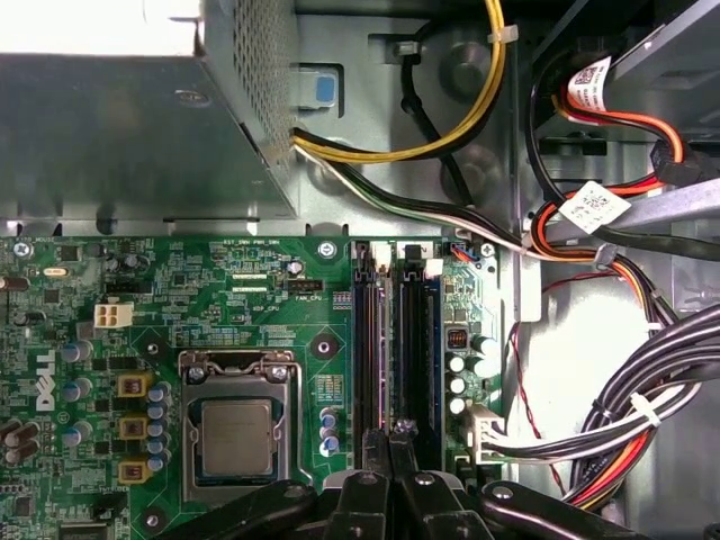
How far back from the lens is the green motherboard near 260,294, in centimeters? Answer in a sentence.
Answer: Seen from the camera, the green motherboard near 260,294 lies at a depth of 19.8 cm.
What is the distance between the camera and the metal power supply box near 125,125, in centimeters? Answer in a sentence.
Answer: The camera sees the metal power supply box near 125,125 at a depth of 8.4 cm.
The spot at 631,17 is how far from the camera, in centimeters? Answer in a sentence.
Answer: The spot at 631,17 is at a depth of 13.8 cm.
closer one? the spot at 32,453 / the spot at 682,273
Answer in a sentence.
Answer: The nearer to the camera, of the spot at 32,453 and the spot at 682,273, is the spot at 682,273.
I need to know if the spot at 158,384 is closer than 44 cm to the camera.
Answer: Yes.
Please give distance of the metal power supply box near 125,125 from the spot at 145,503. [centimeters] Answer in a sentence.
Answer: As the crow flies, the metal power supply box near 125,125 to the spot at 145,503 is 17.5 cm.
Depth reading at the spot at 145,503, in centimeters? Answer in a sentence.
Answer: Looking through the camera, the spot at 145,503 is about 19.3 cm away.
